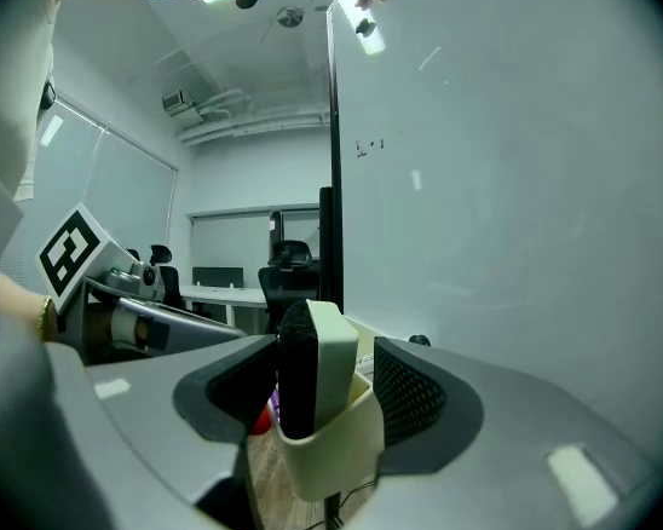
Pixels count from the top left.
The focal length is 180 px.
Would you say the spot at x=275, y=258 is behind the spot at x=258, y=180, depth-wise, from the camera's view? Reply YES or NO.
NO.

Is the spot at x=478, y=131 nearer to the camera than the spot at x=324, y=87, or the other way round?
Pretty sure it's the spot at x=478, y=131.

Give me the range from the camera to the spot at x=248, y=276.
About 2.18 m from the camera.

Guess how far the spot at x=189, y=147 is from the lens.
The spot at x=189, y=147 sits about 1.94 m away.

